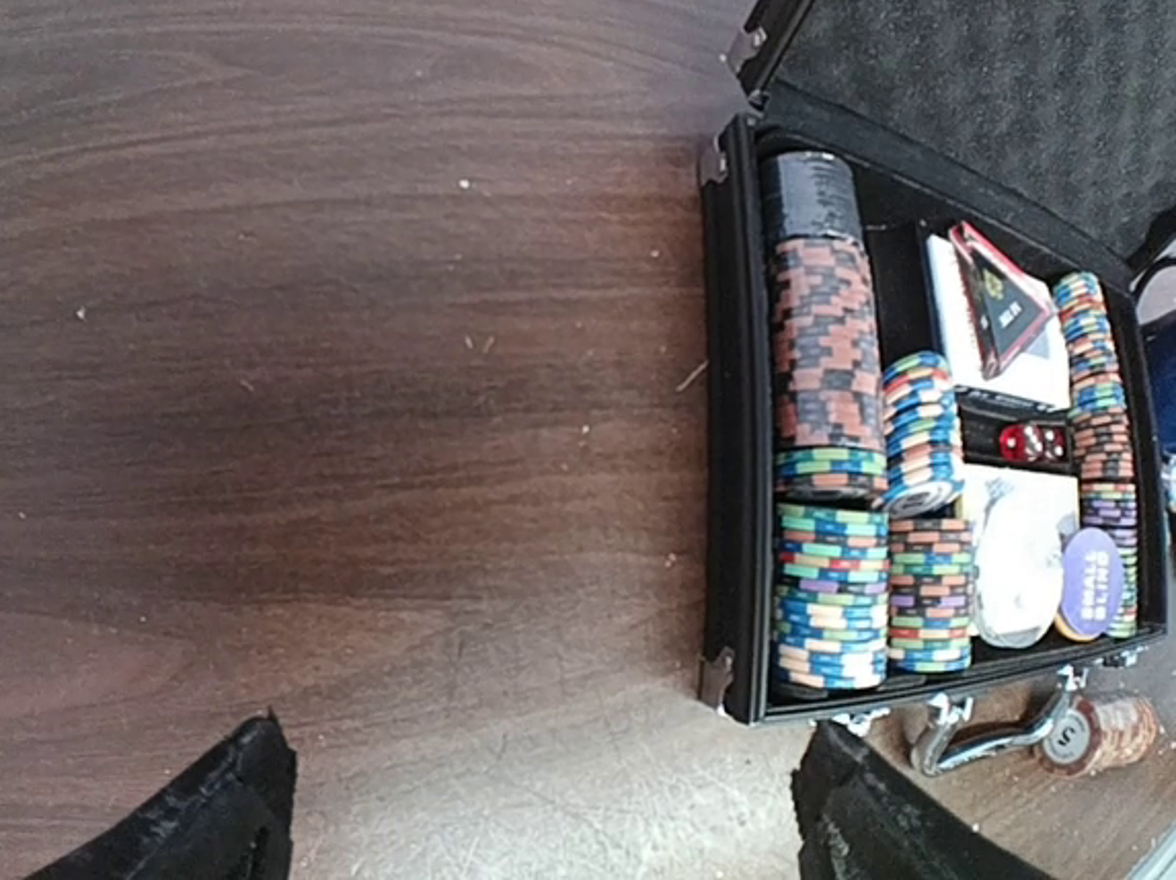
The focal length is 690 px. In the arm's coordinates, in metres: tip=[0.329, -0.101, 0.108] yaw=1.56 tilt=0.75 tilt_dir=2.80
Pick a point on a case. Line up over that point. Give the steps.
Case: at (959, 44)
Where the gripper would land: (443, 684)
Gap right in the picture: about 0.171 m
Gap up in the picture: about 0.217 m
Picture right, in the arm's axes = (cos(yaw), sin(yaw)) = (cos(1.56), sin(1.56)) = (0.011, 1.000)
Picture up, in the arm's axes = (-sin(yaw), cos(yaw)) = (-1.000, 0.011)
Move = gap right * picture right + gap up * picture up = 0.171 * (0.011, 1.000) + 0.217 * (-1.000, 0.011) = (-0.215, 0.173) m
Goal = tip + move = (0.329, -0.101) + (-0.215, 0.173) = (0.114, 0.072) m
Distance to move = sqrt((-0.215)^2 + 0.173^2) = 0.276 m
Already lined up (within 0.02 m)? 0.276 >= 0.02, so no
